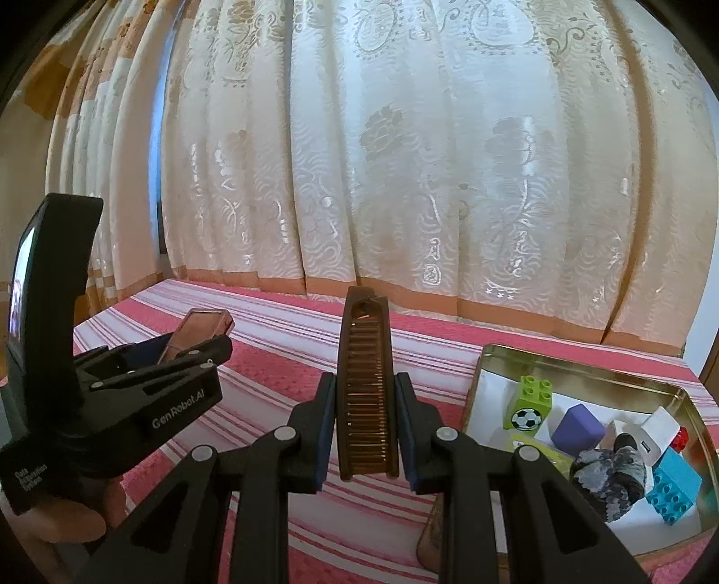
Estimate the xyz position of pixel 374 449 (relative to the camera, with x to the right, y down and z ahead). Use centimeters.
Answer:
(0.5, 5.6, 9.9)

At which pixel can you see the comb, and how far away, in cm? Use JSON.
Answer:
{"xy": [367, 391], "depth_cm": 11.2}

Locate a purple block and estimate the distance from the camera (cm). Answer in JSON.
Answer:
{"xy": [578, 425], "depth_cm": 15.3}

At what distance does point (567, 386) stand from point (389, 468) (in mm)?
234

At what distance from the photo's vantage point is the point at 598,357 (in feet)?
0.979

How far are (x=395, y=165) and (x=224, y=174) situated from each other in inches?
11.96

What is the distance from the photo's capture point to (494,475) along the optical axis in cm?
6.2

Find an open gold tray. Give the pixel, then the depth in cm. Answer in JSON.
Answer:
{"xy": [581, 383], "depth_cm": 21.0}

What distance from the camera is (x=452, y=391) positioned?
0.258 m

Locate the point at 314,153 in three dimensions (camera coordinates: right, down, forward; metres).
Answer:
(-0.066, -0.212, 0.330)

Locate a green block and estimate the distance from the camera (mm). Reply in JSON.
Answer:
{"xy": [530, 402], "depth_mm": 179}

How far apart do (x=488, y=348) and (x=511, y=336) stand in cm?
16.0

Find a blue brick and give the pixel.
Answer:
(674, 488)

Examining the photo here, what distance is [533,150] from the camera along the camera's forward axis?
0.848 ft

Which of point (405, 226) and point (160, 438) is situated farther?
point (405, 226)

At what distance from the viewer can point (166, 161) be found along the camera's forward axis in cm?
43.1

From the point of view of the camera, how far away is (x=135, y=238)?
0.444m

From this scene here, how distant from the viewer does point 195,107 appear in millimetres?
350

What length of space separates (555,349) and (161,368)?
0.439 m

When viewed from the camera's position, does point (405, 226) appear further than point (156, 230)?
No

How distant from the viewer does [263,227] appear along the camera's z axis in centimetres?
42.1

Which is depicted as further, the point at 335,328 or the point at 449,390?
the point at 335,328
